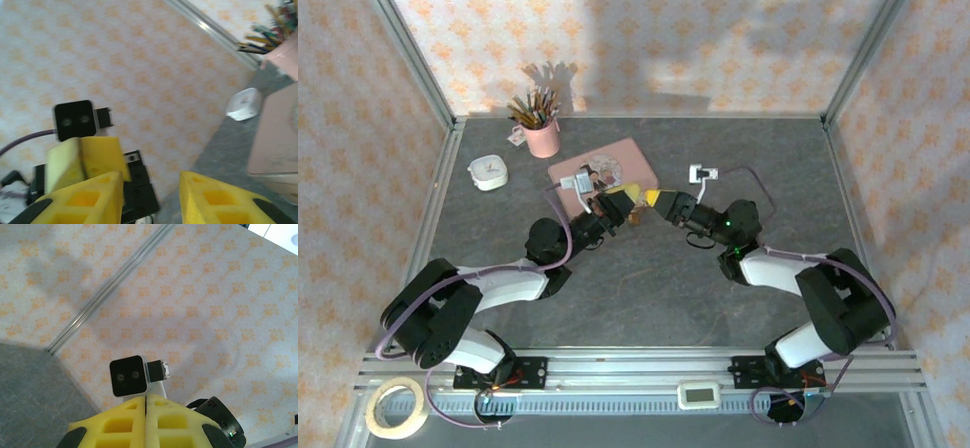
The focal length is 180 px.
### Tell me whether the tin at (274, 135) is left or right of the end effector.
right

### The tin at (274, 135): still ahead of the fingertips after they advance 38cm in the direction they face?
nope

